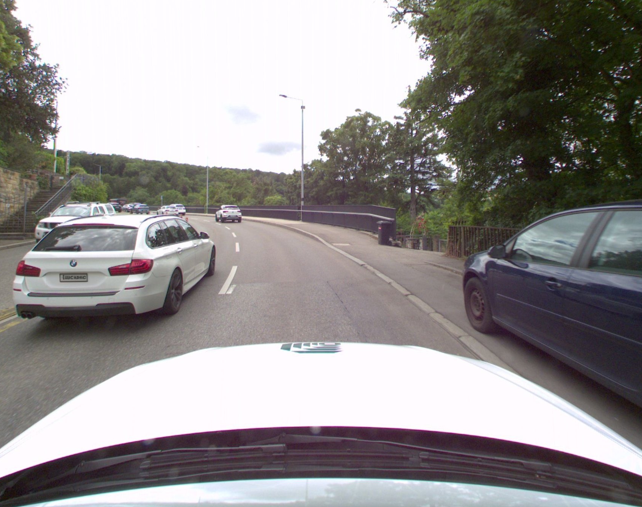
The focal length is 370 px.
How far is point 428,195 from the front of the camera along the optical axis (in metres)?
27.0

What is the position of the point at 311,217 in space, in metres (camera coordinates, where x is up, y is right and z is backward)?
(2.75, -0.80, -27.81)

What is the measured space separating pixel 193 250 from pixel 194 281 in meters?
0.57

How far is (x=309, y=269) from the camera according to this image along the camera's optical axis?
29.6 feet

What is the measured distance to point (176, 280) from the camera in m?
5.52

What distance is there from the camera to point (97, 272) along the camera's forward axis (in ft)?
12.6

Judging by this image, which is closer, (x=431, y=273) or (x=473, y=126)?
(x=473, y=126)

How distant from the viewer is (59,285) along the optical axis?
3723mm

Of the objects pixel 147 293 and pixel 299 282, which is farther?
pixel 299 282

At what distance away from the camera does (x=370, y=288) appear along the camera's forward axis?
6777 mm

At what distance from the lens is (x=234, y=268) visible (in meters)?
9.14

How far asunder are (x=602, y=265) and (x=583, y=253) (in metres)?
0.22

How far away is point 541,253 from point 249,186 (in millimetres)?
58800

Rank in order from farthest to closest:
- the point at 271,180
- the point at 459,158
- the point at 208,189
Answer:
the point at 208,189 → the point at 271,180 → the point at 459,158

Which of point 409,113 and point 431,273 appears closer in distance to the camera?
point 431,273

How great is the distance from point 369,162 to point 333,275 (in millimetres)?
22366

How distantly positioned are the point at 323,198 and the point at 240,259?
24768 millimetres

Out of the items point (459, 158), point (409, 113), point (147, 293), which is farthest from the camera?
point (409, 113)

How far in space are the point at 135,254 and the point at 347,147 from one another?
26.3m

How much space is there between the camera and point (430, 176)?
81.7ft

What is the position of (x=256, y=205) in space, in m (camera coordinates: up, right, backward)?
(6.35, -8.65, -48.32)

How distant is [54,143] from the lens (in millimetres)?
28943

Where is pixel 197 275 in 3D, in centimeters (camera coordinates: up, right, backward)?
(-39, -231, -682)
